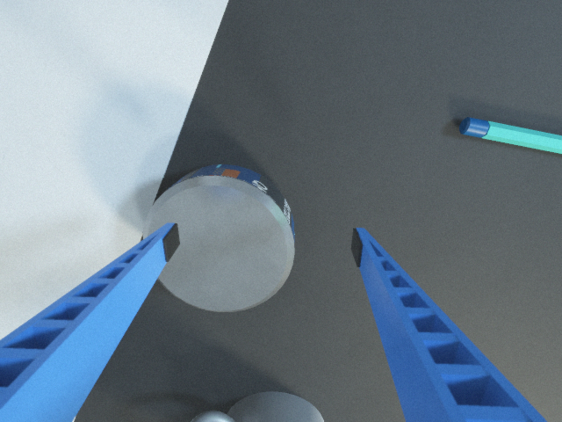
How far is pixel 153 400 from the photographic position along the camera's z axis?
0.27 m

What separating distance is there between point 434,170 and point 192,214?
0.465 ft

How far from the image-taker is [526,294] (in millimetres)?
218

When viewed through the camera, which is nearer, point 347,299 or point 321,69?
point 321,69

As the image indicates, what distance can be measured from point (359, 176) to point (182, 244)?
11.0 cm

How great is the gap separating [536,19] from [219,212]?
0.617ft

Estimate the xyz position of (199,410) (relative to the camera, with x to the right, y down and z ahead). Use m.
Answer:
(-0.068, 0.166, 0.268)

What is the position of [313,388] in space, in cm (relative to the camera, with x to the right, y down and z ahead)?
(2.6, 14.1, 25.5)

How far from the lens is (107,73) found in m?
0.18

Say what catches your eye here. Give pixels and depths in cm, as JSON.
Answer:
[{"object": "can", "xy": [225, 238], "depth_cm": 17.2}]

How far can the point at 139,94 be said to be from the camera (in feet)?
0.59

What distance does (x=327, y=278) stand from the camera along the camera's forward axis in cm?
21.9

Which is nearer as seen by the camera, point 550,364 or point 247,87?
point 247,87

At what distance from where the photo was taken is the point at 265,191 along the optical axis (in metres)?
0.17

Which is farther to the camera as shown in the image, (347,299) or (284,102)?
(347,299)

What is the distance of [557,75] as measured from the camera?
17.1 cm

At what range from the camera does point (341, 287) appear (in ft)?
0.73

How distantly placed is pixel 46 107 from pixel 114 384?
215 mm
